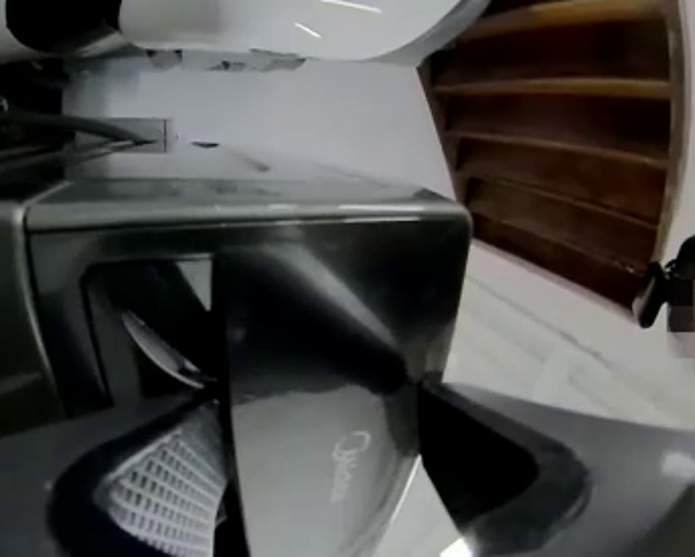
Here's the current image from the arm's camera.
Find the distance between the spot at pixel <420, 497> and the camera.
283.4 cm.
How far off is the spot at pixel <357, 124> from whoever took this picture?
145.3 cm.
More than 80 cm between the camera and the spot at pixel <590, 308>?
Yes.
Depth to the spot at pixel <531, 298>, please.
160.1 cm.
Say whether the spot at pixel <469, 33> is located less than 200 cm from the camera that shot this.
Yes.
